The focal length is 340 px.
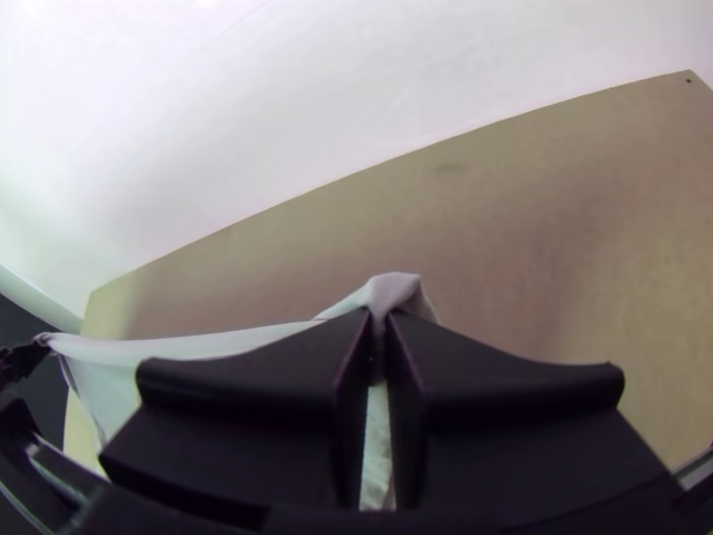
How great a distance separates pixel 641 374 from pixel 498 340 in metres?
0.101

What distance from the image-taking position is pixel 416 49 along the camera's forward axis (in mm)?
256

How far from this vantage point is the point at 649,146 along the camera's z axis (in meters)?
0.192

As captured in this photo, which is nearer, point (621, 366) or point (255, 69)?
point (621, 366)

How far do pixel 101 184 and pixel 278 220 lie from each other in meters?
0.288

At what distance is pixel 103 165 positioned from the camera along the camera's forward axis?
35.4cm

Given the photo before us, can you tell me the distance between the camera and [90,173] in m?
0.362

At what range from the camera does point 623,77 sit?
24.8 cm

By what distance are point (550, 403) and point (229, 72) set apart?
342 mm

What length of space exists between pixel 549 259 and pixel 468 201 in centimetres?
8.6

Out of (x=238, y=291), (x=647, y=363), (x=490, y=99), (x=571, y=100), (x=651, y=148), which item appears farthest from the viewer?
(x=238, y=291)

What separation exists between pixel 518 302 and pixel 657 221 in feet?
0.409

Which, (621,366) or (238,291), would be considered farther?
(238,291)

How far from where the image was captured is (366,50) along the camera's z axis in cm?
25.8

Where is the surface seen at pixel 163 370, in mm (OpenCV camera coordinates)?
(-27, 15, 41)

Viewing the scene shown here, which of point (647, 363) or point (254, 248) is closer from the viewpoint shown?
point (647, 363)

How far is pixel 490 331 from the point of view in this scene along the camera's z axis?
0.212 metres

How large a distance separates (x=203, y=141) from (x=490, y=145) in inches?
11.99

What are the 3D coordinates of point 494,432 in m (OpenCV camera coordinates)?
(0.018, 0.023, 0.040)

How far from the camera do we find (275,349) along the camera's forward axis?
0.065 m

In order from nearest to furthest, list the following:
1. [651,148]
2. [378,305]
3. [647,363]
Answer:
[378,305]
[647,363]
[651,148]

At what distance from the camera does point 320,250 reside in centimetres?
32.6

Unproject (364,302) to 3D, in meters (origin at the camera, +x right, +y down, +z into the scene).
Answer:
(0.003, 0.012, 0.114)
